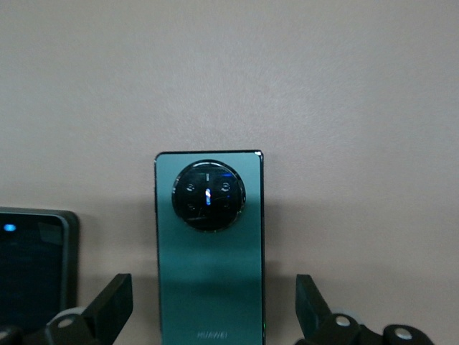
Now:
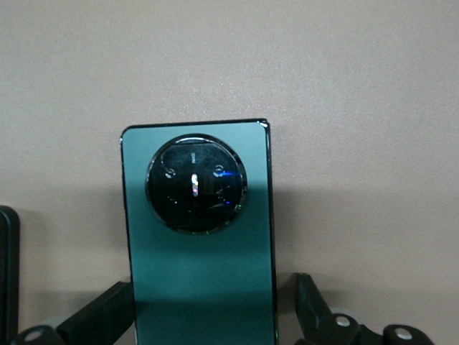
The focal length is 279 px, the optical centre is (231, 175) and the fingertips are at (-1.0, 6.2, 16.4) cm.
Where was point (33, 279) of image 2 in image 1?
[89, 266]
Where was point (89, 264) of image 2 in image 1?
[130, 255]
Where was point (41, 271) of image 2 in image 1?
[95, 260]
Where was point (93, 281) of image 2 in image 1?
[133, 268]
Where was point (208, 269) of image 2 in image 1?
[215, 258]
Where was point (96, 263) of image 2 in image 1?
[135, 255]
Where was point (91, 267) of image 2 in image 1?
[131, 257]
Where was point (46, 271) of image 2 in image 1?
[98, 260]
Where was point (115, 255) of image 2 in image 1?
[149, 249]
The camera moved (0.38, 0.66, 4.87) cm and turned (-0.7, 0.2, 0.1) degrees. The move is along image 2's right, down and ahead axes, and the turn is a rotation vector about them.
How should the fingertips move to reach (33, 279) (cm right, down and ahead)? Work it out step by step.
In image 1: (89, 266)
Lens distortion: small
Without the rotation = (89, 266) rotated by (0.7, -0.2, -0.1) degrees = (88, 263)
Shift in x = 88 - 33 = 55 px
Pixels from centre = 88 - 231 = -143 px
Depth = (focal length * move right - pixels from centre * move ahead) / shift = (279 * 0.38 - (-143) * 4.87) / 55 = (106.02 - (-696.41)) / 55 = 802.43 / 55 = 14.6 cm
Right of the camera: about -10.5 cm
Down from the camera: about 5.5 cm
Offset = (right, down, depth) - fingertips = (-10.5, 5.5, 14.6) - (-1.0, 6.2, 16.4) = (-9.5, -0.7, -1.8) cm
Would the fingertips close on that exact spot? no
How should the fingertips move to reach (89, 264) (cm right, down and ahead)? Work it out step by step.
In image 1: (130, 255)
Lens distortion: small
Without the rotation = (130, 255) rotated by (0.7, -0.2, -0.1) degrees = (129, 252)
Shift in x = 129 - 89 = 40 px
Pixels from centre = 129 - 231 = -102 px
Depth = (focal length * move right - pixels from centre * move ahead) / shift = (279 * 0.38 - (-102) * 4.87) / 40 = (106.02 - (-496.74)) / 40 = 602.76 / 40 = 15.1 cm
Right of the camera = (x - centre x) * depth / focal length = (89 - 231) * 15.1 / 279 = -7.7 cm
Down from the camera = (y - centre y) * depth / focal length = (264 - 175) * 15.1 / 279 = 4.8 cm
Offset = (right, down, depth) - fingertips = (-7.7, 4.8, 15.1) - (-1.0, 6.2, 16.4) = (-6.7, -1.4, -1.3) cm
Would the fingertips close on that exact spot? no
